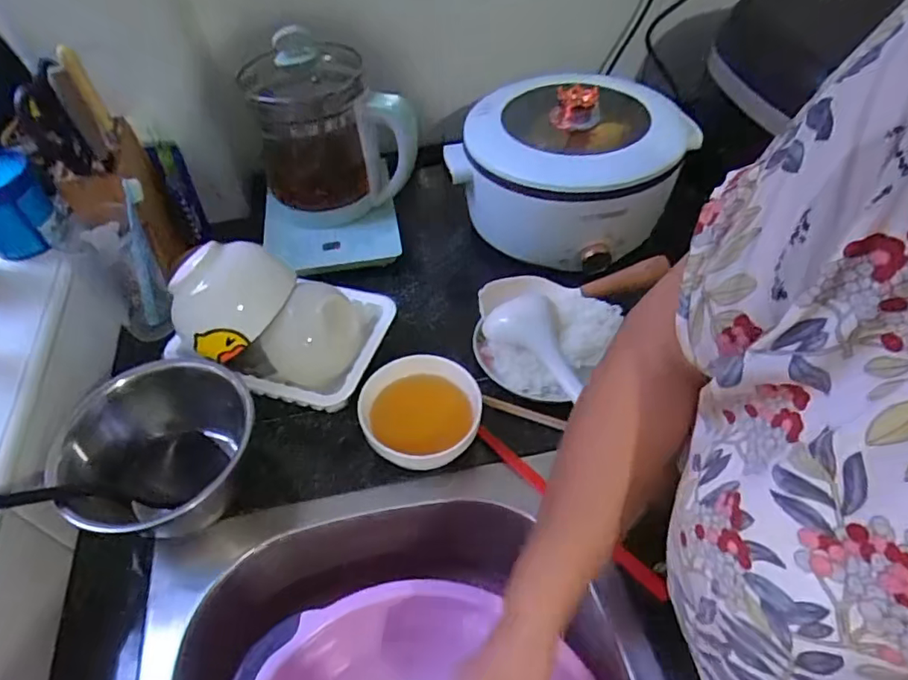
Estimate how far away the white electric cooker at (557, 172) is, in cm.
68.9
